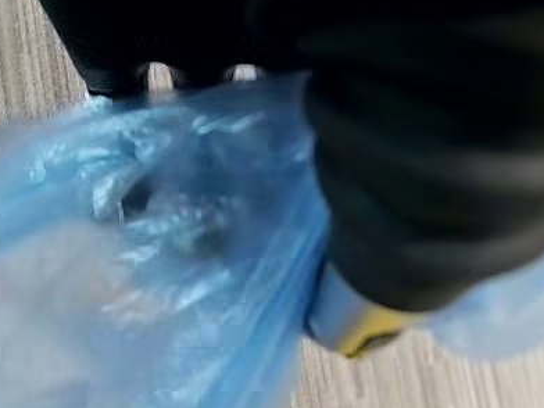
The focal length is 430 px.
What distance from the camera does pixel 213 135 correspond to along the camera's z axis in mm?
113

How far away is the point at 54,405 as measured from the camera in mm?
85

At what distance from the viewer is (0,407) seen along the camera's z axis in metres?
0.087

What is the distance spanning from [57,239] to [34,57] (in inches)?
25.68

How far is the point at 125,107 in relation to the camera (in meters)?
0.128

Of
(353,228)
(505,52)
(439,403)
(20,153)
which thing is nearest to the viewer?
(505,52)

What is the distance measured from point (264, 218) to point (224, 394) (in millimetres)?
41

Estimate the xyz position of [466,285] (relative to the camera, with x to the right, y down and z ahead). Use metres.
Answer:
(0.031, 0.013, 0.067)

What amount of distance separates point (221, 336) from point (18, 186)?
0.224 feet

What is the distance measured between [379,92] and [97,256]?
78 mm

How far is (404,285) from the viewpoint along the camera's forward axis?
6.8 cm

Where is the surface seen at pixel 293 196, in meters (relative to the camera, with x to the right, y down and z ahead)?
(0.005, -0.002, 0.103)

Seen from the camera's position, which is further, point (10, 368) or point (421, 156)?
point (10, 368)

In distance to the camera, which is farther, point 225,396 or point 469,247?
point 225,396

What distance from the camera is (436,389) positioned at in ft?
3.515

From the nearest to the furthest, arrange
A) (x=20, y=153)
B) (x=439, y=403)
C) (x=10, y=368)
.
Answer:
(x=10, y=368)
(x=20, y=153)
(x=439, y=403)

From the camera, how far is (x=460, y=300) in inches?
3.16

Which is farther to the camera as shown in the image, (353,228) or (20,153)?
(20,153)

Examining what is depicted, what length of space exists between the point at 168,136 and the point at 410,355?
42.13 inches

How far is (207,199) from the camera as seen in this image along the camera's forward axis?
10.6cm

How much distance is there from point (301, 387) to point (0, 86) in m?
0.702

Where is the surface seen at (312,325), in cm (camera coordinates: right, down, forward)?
(1.0, 3.0, 10.3)

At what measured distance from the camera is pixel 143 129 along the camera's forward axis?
0.401 ft
